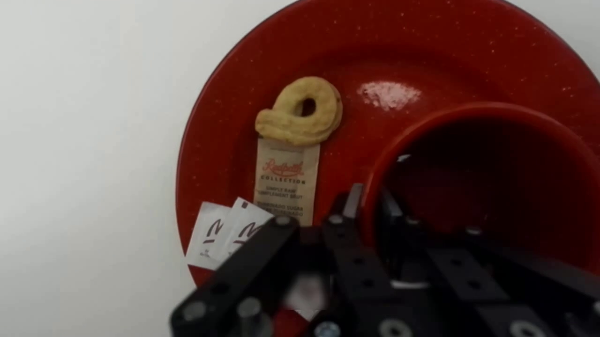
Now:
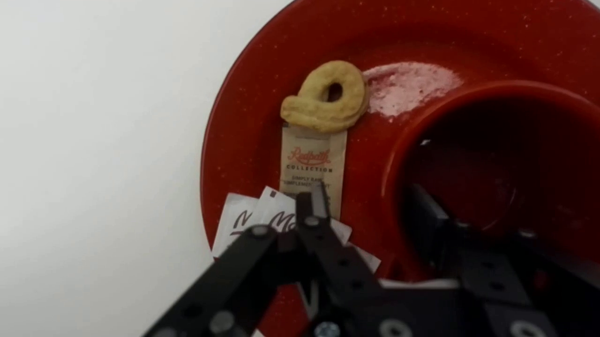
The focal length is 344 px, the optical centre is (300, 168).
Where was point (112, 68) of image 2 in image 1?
[93, 73]
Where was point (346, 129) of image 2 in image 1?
[319, 143]
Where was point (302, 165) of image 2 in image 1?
[276, 176]
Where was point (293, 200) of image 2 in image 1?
[264, 211]
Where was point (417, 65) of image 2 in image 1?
[389, 83]
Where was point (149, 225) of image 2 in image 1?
[126, 229]
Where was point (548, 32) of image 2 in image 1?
[513, 57]
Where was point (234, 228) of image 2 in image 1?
[207, 236]
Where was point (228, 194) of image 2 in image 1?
[203, 203]
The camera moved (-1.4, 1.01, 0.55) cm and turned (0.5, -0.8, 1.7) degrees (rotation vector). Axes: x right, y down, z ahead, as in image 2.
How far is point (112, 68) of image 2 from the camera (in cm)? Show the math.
Same point in image 1: (93, 73)
Lens distortion: small
Without the rotation = (93, 73) rotated by (-0.5, 0.8, -1.7) degrees = (97, 83)
Parallax in x = 97 − 112 = -15 px
Pixels from centre = 97 − 300 = -203 px
Depth = (focal length × move right − pixels from centre × move ahead) / parallax = (344 × (-1.4) − (-203) × 0.55) / (-15) = (-481.6 − (-111.65)) / (-15) = -369.95 / (-15) = 24.7 cm
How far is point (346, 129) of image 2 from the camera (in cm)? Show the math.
Same point in image 1: (319, 143)
Lens distortion: small
Without the rotation = (319, 143) rotated by (-0.5, 0.8, -1.7) degrees = (323, 145)
Parallax in x = 323 − 346 = -23 px
Pixels from centre = 323 − 300 = 23 px
Depth = (focal length × move right − pixels from centre × move ahead) / parallax = (344 × (-1.4) − 23 × 0.55) / (-23) = (-481.6 − 12.65) / (-23) = -494.25 / (-23) = 21.5 cm
